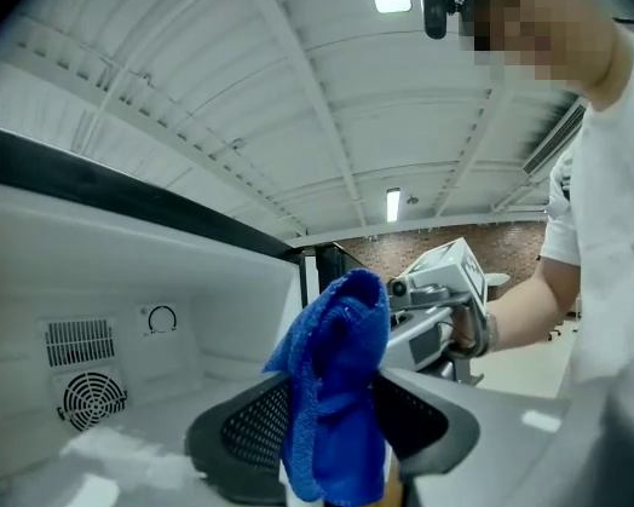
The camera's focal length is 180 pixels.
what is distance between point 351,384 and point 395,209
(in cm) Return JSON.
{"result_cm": 323.0}

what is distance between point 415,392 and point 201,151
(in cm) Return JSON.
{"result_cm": 270.4}

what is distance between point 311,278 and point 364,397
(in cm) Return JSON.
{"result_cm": 15.1}

